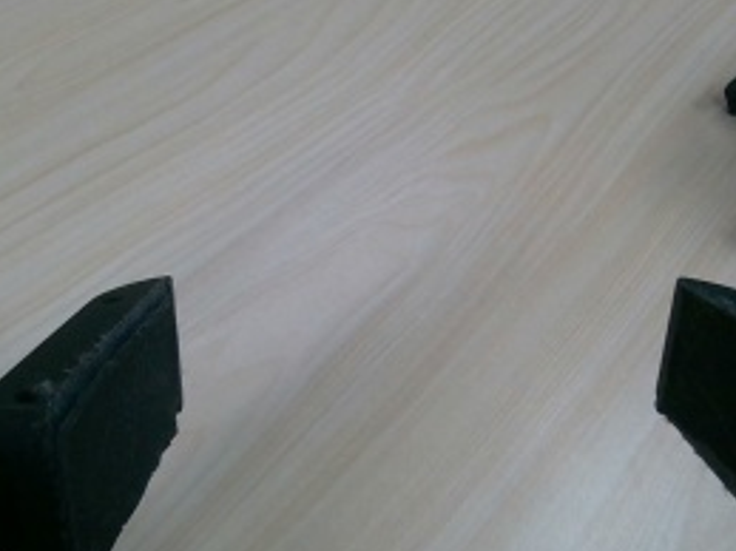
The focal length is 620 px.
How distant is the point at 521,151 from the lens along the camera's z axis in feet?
1.058

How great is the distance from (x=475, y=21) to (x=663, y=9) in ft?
0.445

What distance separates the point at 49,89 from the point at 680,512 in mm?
336

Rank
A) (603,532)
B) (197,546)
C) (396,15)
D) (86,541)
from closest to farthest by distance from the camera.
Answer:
(86,541), (197,546), (603,532), (396,15)

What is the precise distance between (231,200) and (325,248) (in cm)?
4.8

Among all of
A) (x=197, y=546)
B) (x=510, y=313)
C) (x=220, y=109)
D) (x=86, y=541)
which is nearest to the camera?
(x=86, y=541)

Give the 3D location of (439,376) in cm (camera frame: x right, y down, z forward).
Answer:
(3.0, 4.2, 25.8)

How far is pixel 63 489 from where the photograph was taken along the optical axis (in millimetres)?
65

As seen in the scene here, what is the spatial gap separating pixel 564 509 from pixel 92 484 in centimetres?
21.4

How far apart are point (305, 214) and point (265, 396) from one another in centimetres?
8.6

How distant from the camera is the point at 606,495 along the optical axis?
0.247m

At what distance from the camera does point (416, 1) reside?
0.363 metres

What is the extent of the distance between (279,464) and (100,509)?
164mm

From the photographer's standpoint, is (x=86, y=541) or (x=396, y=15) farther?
(x=396, y=15)

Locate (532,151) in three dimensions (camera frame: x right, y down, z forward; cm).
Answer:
(8.7, -6.5, 32.4)

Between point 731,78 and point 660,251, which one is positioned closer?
point 660,251

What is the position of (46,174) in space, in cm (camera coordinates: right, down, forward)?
(-14.1, -4.4, 27.0)

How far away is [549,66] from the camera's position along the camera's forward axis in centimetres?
35.7

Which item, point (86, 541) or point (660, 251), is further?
point (660, 251)

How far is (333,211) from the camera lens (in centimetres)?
28.5

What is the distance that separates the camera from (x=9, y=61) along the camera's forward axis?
0.295m

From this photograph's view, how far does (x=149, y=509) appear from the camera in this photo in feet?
0.711

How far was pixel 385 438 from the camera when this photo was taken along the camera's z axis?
24.2 centimetres
